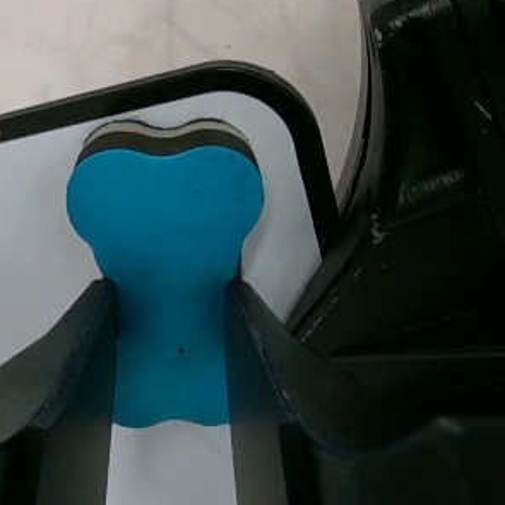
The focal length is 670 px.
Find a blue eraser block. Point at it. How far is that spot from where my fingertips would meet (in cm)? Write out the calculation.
Where the fingertips would meet: pixel (172, 295), depth ~ 14.9 cm
Blue eraser block: pixel (166, 202), depth ~ 13.8 cm
Forward = object depth - fingertip depth = 13.8 - 14.9 = -1.1 cm
Right of the fingertips ~ -0.1 cm
Down from the fingertips ~ -2.0 cm
Distance = sqrt(forward**2 + right**2 + down**2) = sqrt((-1.1)**2 + (-0.1)**2 + (-2.0)**2) = 2.3 cm
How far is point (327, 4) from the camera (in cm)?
30.2
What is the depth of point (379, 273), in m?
0.141
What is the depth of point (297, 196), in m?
0.154
